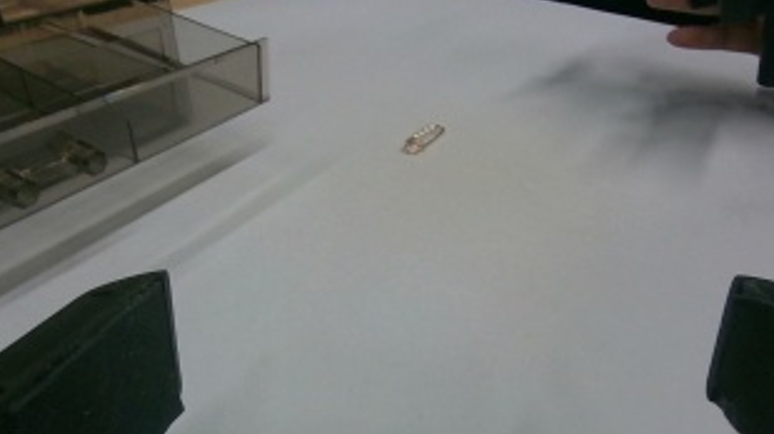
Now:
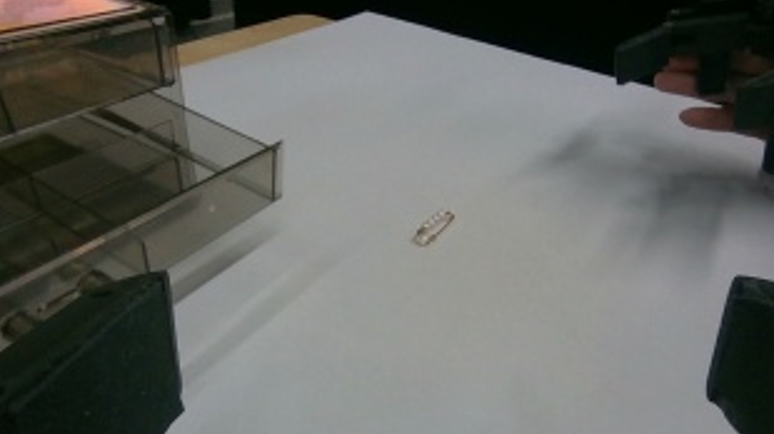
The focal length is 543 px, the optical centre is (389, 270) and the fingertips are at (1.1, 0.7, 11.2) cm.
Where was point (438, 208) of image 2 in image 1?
[428, 122]
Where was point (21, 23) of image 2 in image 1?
out of view
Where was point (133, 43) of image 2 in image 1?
out of view
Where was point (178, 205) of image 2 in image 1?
[161, 89]
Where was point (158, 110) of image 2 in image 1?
[146, 18]
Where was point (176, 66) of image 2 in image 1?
out of view
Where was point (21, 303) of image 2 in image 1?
[6, 163]
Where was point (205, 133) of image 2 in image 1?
[191, 35]
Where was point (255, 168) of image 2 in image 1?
[240, 65]
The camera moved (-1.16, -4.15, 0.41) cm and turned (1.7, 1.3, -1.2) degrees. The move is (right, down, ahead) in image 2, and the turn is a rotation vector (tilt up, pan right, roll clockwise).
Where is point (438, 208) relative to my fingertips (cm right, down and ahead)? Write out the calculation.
Match in image 1: (428, 122)
Lens distortion: small
With the camera's turn undone = (428, 122) rotated by (-1.7, -1.3, 1.2) degrees = (418, 140)
Disparity in y = 140 - 208 = -68 px
Pixels from centre = 140 - 270 = -130 px
Depth = (focal length · move down - pixels from centre · move ahead) / disparity = (543 · (-4.15) - (-130) · 0.41) / (-68) = (-2253.45 - (-53.3)) / (-68) = -2200.15 / (-68) = 32.4 cm
Right of the camera = (x - centre x) · depth / focal length = (438 - 389) · 32.4 / 543 = 2.9 cm
Down from the camera = (y - centre y) · depth / focal length = (208 - 270) · 32.4 / 543 = -3.7 cm
From the fingertips = (right, down, depth) - fingertips = (2.9, -3.7, 32.4) - (1.1, 0.7, 11.2) = (1.8, -4.4, 21.2) cm
If I closed now, would that point be between the fingertips? no
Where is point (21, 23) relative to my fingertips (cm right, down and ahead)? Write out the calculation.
Match in image 1: out of view, so can't triangulate
Depth by eye ≈ 20.8 cm
Right of the camera ≈ -14.3 cm
Down from the camera ≈ -9.6 cm
From the fingertips = (right, down, depth) - fingertips = (-14.3, -9.6, 20.8) - (1.1, 0.7, 11.2) = (-15.4, -10.3, 9.6) cm
If I closed now, would that point be between the fingertips? no
